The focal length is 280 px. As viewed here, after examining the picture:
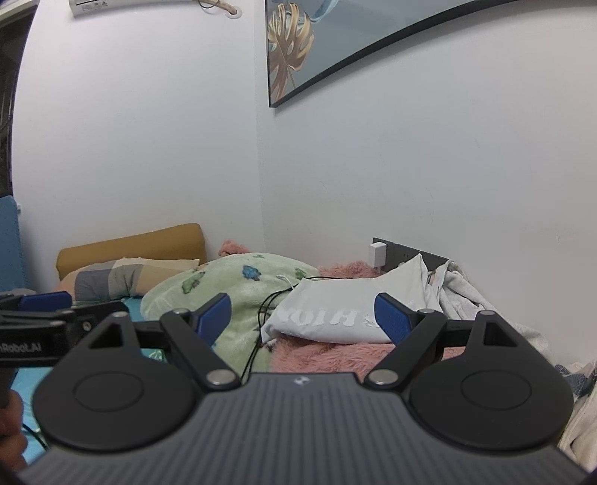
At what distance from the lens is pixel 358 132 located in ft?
2.425

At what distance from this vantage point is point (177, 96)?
4.187 feet

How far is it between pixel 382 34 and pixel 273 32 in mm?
755

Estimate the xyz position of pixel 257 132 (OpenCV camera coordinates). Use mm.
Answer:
(-262, -566, 1486)

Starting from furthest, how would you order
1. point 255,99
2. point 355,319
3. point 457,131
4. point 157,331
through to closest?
point 255,99
point 457,131
point 355,319
point 157,331

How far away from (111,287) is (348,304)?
948 millimetres

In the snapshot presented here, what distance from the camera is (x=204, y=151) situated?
1398 mm

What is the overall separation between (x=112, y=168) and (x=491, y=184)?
156.5 cm

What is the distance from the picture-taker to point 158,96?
4.033 feet

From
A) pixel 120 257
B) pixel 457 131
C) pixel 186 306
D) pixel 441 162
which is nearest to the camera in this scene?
pixel 457 131

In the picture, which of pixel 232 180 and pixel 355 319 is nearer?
pixel 355 319

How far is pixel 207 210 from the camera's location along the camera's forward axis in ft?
4.766

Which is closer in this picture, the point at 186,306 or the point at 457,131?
the point at 457,131

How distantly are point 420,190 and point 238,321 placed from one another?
49.6 centimetres

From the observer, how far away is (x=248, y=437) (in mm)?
39

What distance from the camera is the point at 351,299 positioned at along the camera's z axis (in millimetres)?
451

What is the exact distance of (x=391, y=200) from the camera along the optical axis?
0.669m

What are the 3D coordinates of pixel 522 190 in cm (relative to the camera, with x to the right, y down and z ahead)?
(36.9, -7.2, 35.9)

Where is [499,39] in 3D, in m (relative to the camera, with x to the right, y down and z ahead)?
(0.354, -0.350, 0.312)

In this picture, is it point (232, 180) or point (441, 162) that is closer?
point (441, 162)

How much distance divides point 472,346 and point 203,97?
5.311 feet

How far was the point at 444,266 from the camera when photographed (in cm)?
46.6

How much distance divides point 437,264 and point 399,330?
0.490m
